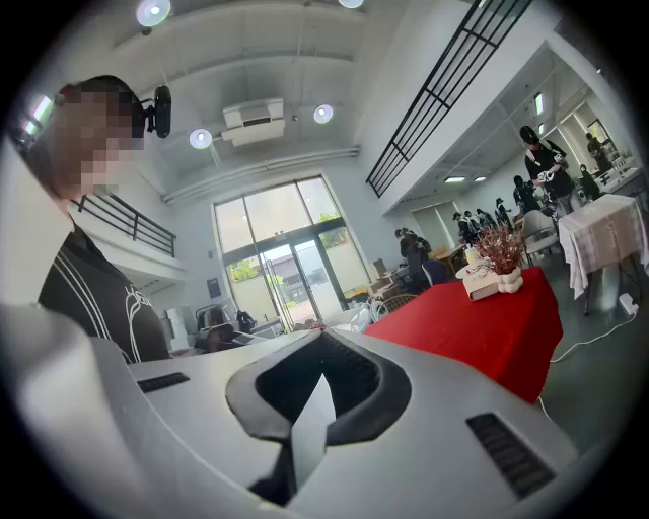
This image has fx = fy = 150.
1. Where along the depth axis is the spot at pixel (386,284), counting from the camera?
3.36 m or so.
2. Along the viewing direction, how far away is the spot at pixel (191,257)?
Somewhere near 3.07 m.
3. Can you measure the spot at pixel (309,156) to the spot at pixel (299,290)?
Roughly 3.78 m in a straight line.
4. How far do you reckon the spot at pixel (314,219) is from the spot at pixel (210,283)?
Around 3.11 m, point to point.
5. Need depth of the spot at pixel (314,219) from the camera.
It's about 4.17 m away.
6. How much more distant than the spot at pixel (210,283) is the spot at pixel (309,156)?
I'd say 0.95 m.
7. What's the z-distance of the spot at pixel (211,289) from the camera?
Somewhere near 3.02 m.
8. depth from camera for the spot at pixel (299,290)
Somewhere near 3.67 m.
